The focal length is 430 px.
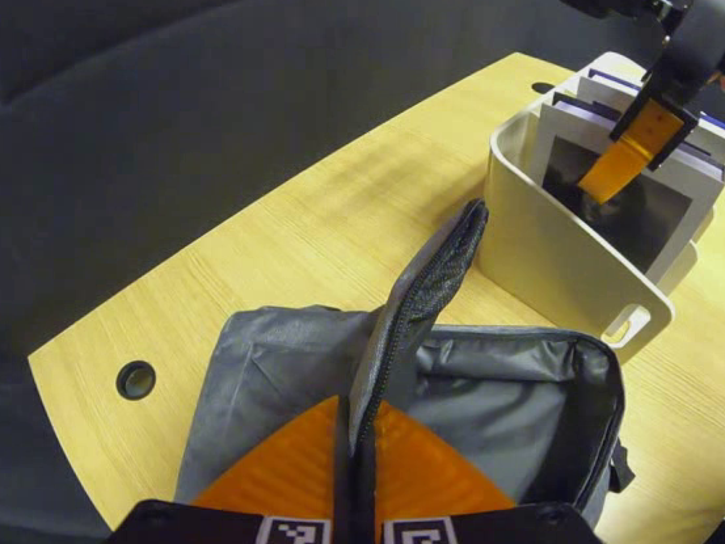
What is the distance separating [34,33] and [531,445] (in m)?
0.578

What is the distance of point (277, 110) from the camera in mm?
469

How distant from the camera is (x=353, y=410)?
124mm

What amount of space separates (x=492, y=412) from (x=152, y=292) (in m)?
0.436

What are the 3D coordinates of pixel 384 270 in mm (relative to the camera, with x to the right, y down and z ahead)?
(27, -1, 502)

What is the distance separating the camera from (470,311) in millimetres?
456

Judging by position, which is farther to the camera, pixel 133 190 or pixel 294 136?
pixel 294 136

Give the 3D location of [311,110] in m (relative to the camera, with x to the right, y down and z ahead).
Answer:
(-0.067, -0.240, 0.511)

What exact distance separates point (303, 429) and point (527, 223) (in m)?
0.315

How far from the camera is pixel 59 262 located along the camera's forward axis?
39.1 cm

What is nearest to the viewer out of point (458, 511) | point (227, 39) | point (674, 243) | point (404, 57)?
point (458, 511)

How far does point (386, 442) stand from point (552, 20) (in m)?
1.122

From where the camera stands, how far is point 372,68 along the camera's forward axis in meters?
0.532

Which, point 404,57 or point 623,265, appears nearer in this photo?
point 623,265

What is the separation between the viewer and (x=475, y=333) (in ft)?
1.186

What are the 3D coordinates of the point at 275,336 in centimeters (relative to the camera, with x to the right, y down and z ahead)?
(-8.8, 7.6, 42.1)

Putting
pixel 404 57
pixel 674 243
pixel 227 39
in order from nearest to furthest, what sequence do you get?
1. pixel 674 243
2. pixel 227 39
3. pixel 404 57

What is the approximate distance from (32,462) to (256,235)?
0.485 meters

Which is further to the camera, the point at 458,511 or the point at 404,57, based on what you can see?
the point at 404,57

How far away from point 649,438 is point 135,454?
1.779 feet

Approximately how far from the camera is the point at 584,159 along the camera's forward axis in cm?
30.6

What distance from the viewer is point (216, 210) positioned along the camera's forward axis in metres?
0.526

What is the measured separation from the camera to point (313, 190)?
587 mm
